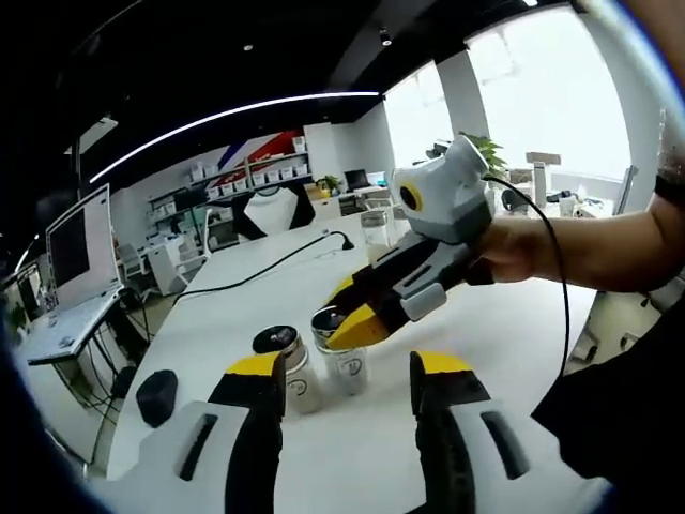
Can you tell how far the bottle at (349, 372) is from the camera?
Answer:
0.190 m
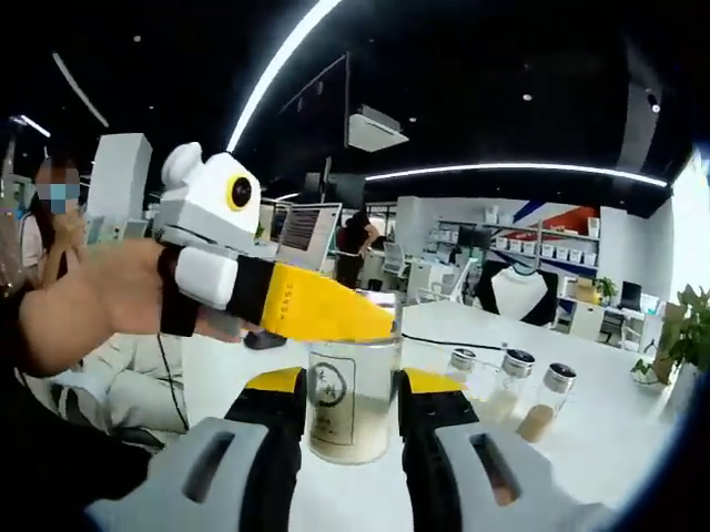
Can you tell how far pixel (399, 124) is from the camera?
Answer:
2.879 m
